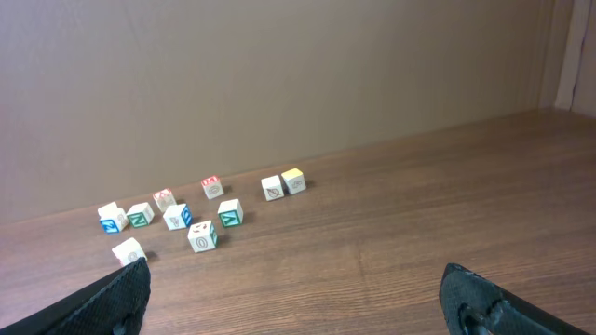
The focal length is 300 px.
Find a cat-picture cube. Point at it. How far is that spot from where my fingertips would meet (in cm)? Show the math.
Where the fingertips would meet: at (294, 277), depth ≈ 9.5 cm
Cat-picture cube: at (230, 213), depth ≈ 45.6 cm
Ahead = object depth − fingertip depth = 45.6 − 9.5 = 36.1 cm
Right of the fingertips ≈ -9.7 cm
Down from the fingertips ≈ 3.6 cm
Total distance = √(ahead² + right² + down²) = √(36.1² + (-9.7)² + 3.6²) = 37.6 cm
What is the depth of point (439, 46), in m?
0.56
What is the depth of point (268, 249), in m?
0.40
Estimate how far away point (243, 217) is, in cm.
48.3
